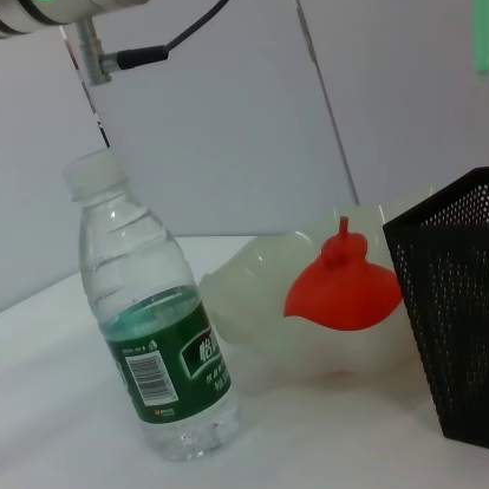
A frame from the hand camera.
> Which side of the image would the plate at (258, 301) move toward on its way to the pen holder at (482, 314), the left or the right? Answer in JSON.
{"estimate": "right"}
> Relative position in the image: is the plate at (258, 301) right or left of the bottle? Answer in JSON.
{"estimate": "right"}
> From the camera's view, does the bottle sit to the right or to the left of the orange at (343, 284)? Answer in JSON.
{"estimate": "left"}
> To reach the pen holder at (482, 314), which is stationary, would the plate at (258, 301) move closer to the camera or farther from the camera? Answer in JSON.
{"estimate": "closer"}
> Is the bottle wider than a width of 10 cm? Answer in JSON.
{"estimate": false}
